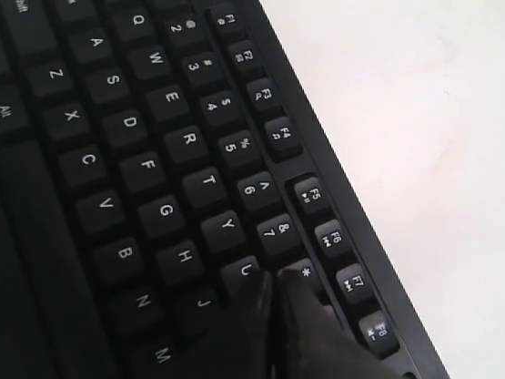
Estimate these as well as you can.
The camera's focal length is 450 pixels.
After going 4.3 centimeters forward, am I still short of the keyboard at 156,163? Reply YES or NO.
YES.
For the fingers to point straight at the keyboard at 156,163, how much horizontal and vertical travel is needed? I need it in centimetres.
4.3 centimeters left / 2.7 centimeters up.
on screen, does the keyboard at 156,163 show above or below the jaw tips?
Above.
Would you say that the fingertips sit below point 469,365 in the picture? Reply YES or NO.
NO.
